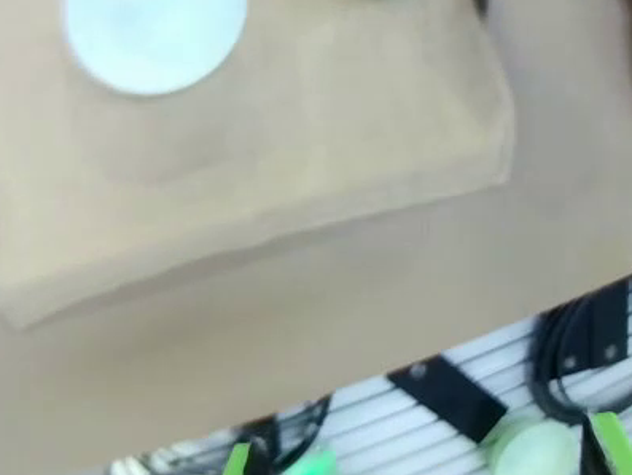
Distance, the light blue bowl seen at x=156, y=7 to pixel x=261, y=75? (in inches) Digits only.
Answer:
3.5
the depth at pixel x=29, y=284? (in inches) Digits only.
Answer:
14.9
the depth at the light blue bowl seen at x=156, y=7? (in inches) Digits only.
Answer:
13.7
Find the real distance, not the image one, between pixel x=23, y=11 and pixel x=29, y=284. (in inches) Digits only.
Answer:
7.4
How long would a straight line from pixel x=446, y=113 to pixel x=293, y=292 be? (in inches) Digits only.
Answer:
7.2
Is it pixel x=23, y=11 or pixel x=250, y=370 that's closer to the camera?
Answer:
pixel x=23, y=11
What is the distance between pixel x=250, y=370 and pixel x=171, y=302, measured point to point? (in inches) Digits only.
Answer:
3.4
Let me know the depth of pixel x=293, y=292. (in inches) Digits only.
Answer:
17.6
